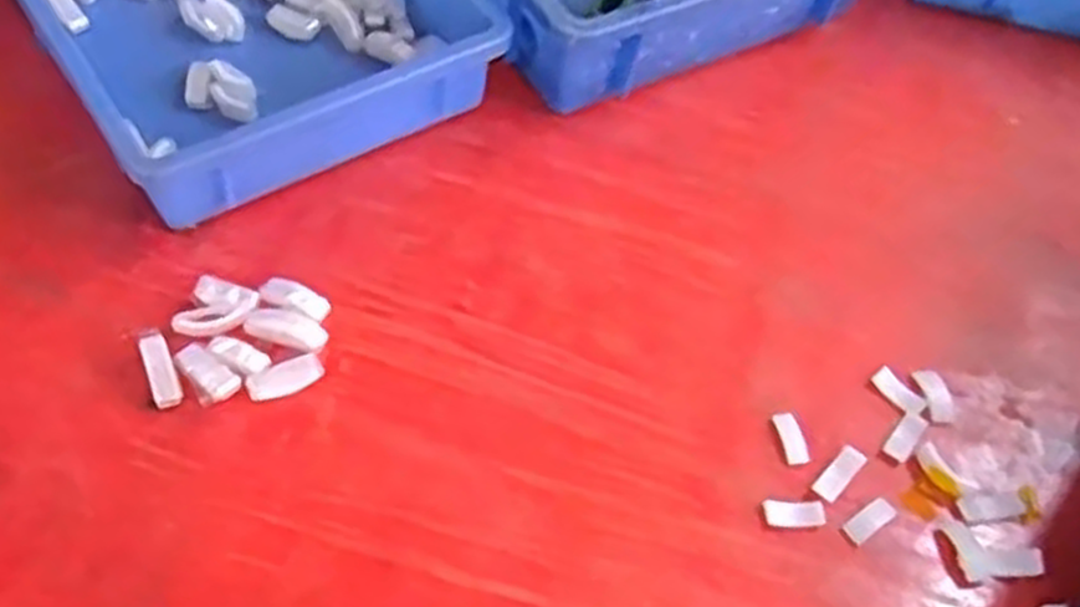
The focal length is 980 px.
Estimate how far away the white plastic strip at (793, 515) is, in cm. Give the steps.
Endpoints: (761, 513), (826, 515)
Real size: about 3.3 cm
Size in the image = sqrt((826 - 761)^2 + (515 - 513)^2) = 65 px
Depth = focal length * real size / size in the image = 980 * 3.3 / 65 = 49.8 cm
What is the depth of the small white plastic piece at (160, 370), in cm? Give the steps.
Endpoints: (150, 332), (172, 409)
Real size: about 4.2 cm
Size in the image = sqrt((172 - 150)^2 + (409 - 332)^2) = 80 px
Depth = focal length * real size / size in the image = 980 * 4.2 / 80 = 51.5 cm
